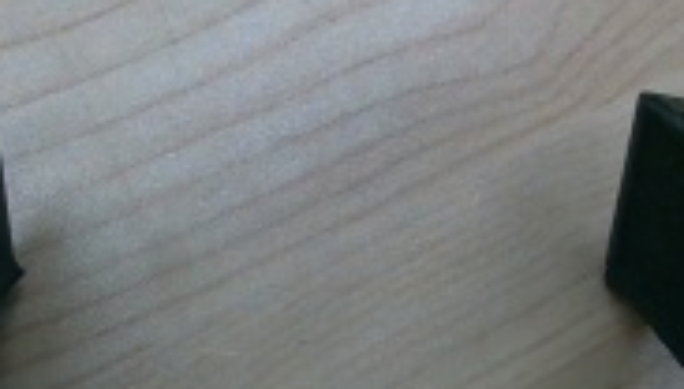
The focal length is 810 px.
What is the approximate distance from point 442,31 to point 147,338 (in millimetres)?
60

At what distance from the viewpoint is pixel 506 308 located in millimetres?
105

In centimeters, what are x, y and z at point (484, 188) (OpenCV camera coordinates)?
(1.9, -0.1, 11.1)

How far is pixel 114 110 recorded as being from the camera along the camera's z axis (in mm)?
108

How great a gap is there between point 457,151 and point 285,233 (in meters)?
0.026

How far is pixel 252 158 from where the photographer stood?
0.354 feet

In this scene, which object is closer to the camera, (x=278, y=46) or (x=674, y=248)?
(x=674, y=248)

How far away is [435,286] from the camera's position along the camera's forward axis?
0.105 meters

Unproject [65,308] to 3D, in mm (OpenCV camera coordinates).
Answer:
(-34, 14, 97)

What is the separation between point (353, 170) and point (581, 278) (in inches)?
1.27

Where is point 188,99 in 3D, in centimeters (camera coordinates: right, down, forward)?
(-2.1, -1.3, 11.0)

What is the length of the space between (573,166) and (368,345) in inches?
1.51

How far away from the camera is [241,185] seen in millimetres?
106

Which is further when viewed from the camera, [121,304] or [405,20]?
[405,20]

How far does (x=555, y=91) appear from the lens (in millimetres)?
118

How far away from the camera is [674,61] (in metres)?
0.122

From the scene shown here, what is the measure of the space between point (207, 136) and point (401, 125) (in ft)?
0.088

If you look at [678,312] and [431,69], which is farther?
[431,69]

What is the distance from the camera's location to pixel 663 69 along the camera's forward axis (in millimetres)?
122

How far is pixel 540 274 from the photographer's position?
0.107m

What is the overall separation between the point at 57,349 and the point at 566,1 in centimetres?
8.7
